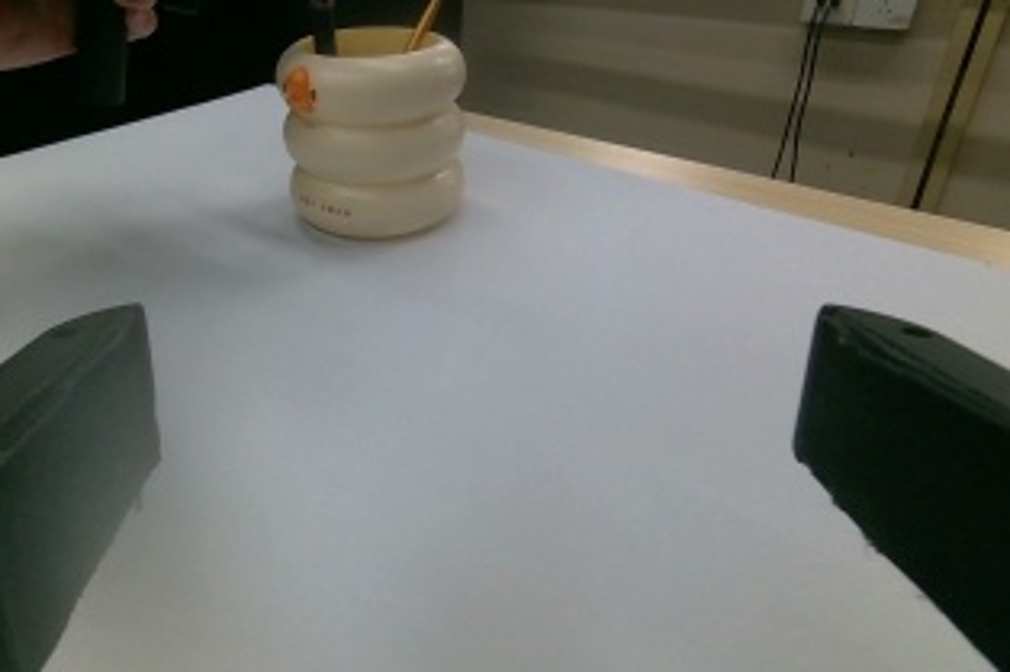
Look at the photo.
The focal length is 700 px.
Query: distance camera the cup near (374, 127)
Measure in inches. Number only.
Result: 13.9
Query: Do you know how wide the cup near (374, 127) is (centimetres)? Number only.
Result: 9.5
